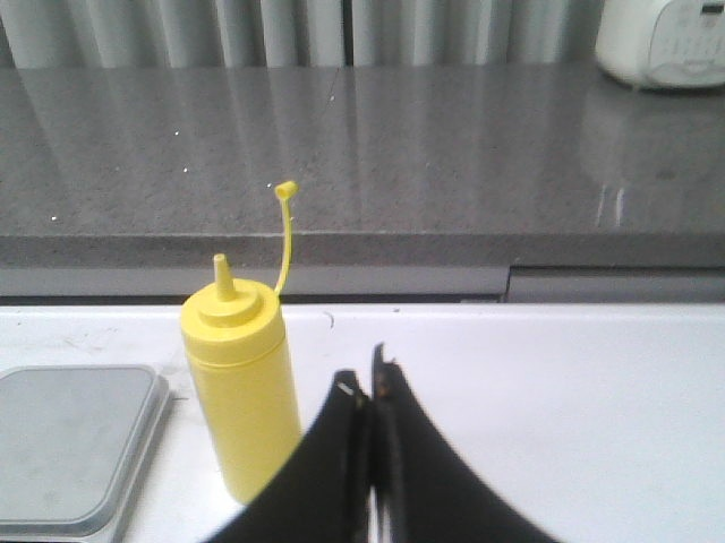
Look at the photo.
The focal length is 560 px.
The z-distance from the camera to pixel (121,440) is 41.1 cm.
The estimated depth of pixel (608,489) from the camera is 40.6 cm.
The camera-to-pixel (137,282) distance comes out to 59.9 cm.
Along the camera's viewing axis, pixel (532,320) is 56.7 cm out.
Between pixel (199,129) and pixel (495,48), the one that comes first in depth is pixel (199,129).
